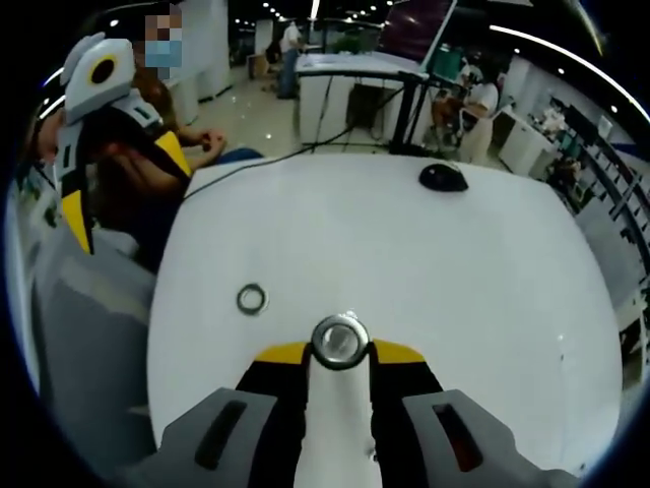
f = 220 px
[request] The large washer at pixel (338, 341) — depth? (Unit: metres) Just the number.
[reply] 0.13
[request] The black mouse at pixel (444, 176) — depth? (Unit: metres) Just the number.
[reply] 0.33
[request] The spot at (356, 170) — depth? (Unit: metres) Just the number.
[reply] 0.36
